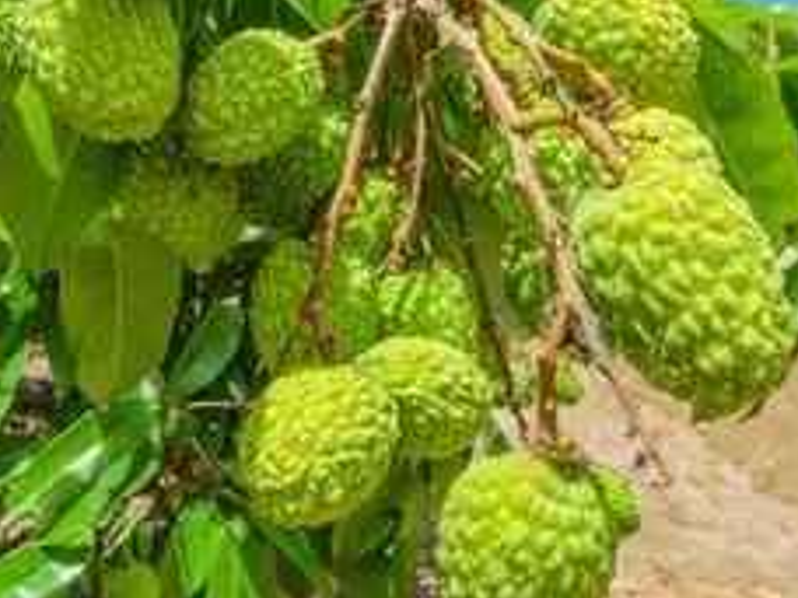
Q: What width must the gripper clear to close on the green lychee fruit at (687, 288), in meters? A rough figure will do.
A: 0.03 m
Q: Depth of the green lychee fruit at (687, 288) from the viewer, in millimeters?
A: 207 mm
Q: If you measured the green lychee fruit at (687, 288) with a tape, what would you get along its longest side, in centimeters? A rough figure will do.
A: 4 cm
